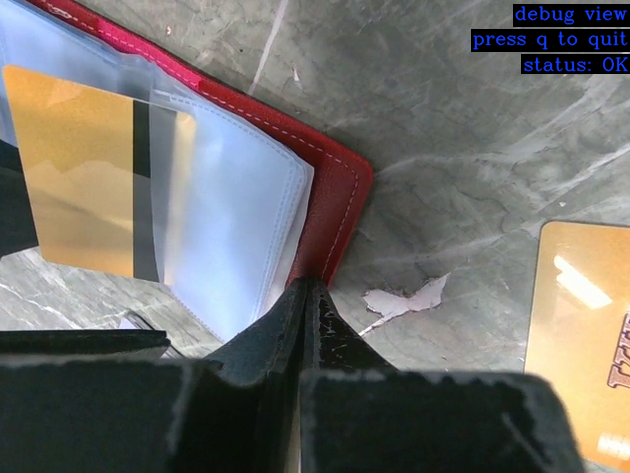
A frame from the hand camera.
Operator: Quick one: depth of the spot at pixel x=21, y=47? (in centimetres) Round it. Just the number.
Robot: 15
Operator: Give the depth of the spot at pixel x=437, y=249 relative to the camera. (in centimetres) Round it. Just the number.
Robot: 12
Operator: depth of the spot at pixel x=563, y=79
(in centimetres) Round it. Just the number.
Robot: 9
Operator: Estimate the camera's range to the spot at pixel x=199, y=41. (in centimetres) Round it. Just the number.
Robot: 13
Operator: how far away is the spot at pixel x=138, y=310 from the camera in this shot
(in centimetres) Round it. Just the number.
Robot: 24
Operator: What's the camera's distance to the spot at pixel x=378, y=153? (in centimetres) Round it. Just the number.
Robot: 12
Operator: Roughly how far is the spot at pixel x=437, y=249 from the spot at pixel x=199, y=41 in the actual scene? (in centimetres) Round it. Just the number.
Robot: 9
